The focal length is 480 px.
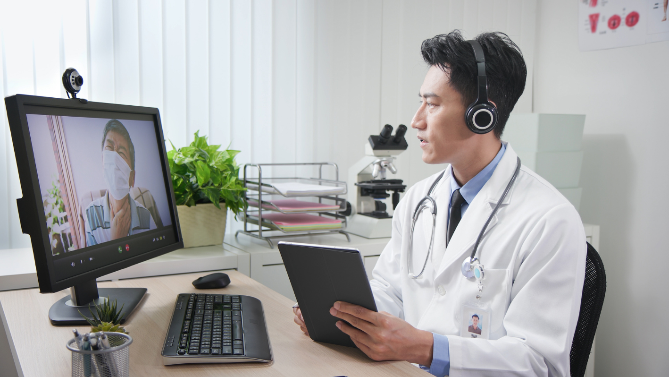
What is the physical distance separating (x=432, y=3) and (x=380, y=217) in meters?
1.21

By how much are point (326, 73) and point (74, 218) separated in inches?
58.4

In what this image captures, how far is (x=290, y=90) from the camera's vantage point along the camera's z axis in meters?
2.17

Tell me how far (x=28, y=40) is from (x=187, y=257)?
0.96 meters

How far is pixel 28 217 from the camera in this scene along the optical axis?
896 millimetres

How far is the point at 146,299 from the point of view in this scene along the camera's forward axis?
3.98 feet

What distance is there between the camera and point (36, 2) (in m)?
1.68

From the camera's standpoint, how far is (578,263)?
3.25 ft

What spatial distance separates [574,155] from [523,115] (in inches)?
11.8

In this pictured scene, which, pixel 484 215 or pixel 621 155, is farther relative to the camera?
pixel 621 155

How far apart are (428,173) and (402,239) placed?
1.22 m

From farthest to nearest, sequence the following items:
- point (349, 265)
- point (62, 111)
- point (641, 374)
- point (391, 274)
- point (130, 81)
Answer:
point (641, 374)
point (130, 81)
point (391, 274)
point (62, 111)
point (349, 265)

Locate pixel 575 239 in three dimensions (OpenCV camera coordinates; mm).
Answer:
(512, 109, 1011)

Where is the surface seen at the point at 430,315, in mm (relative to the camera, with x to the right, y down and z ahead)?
(232, 307, 1155)

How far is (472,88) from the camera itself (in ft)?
3.90

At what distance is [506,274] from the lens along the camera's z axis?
1044 millimetres

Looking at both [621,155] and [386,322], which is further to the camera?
[621,155]

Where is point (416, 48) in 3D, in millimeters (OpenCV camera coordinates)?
(421, -715, 2438)

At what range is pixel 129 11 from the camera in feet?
6.06

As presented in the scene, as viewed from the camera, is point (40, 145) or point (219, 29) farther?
point (219, 29)

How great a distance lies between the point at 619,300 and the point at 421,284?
1.57 m

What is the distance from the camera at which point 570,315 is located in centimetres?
95

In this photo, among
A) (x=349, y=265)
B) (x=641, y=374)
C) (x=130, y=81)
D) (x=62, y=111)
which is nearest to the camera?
(x=349, y=265)
